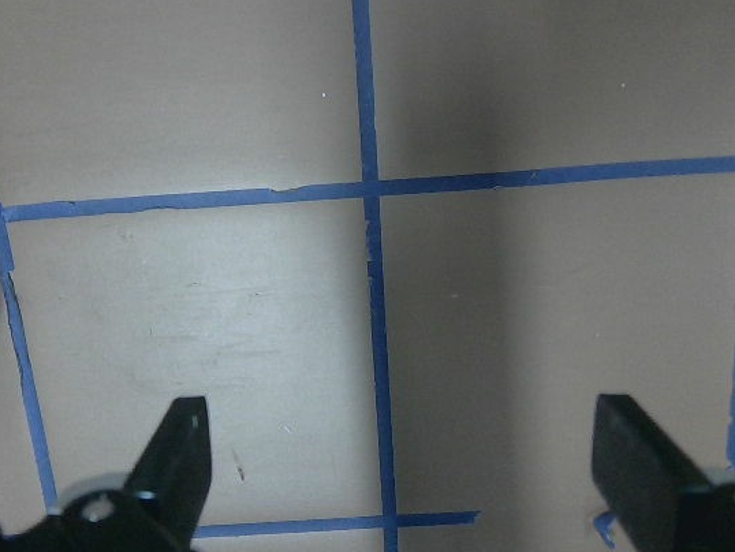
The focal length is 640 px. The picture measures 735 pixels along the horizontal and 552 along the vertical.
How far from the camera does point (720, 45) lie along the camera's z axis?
0.37 meters

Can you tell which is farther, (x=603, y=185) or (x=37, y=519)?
(x=37, y=519)

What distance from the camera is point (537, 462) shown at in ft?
1.46

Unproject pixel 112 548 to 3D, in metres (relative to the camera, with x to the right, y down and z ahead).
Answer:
(-0.035, 0.038, 0.089)

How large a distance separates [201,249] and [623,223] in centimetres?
26.5

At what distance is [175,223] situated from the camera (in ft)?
1.30

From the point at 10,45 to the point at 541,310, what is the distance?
362 millimetres

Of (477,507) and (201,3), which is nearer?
(201,3)

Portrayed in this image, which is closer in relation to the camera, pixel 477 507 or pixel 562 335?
pixel 562 335

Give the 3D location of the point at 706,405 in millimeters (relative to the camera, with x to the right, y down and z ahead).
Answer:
(226, 86, 434)

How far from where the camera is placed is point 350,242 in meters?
0.40

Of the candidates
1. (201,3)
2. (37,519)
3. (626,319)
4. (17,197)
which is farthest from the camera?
(37,519)

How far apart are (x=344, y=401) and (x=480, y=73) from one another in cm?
22.6

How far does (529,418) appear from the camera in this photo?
436 millimetres

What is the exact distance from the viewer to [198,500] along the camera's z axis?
135 mm

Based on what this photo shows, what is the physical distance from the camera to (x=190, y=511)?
128 millimetres

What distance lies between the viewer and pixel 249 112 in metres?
0.38

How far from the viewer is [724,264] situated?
40.8cm

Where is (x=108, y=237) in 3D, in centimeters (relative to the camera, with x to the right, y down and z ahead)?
(-16.3, -2.5, 39.8)

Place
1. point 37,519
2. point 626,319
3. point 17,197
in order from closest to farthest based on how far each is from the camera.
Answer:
point 17,197 < point 626,319 < point 37,519

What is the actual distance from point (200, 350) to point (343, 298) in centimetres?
10.1

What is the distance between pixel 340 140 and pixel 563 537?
318 mm

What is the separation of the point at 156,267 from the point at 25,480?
184mm
